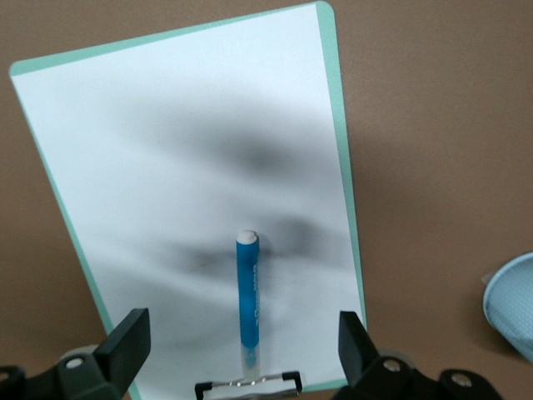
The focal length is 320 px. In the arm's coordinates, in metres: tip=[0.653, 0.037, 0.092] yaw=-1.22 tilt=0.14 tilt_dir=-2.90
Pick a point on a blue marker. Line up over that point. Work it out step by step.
Blue marker: pixel (247, 302)
Where the gripper would land: (254, 254)
Gap right in the picture ≈ -0.006 m
Gap up in the picture ≈ -0.040 m
Picture right, in the arm's axes = (cos(yaw), sin(yaw)) = (cos(-1.22), sin(-1.22)) = (0.344, -0.939)
Picture up, in the arm's axes = (-sin(yaw), cos(yaw)) = (0.939, 0.344)
Move = gap right × picture right + gap up × picture up = -0.006 × (0.344, -0.939) + (-0.040) × (0.939, 0.344) = (-0.040, -0.008) m
Target = tip + move = (0.653, 0.037) + (-0.040, -0.008) = (0.613, 0.029) m
Length of the move = √((-0.040)² + (-0.008)²) = 0.041 m
Lined up to begin with (within 0.02 m)? 0.041 ≥ 0.02, so no
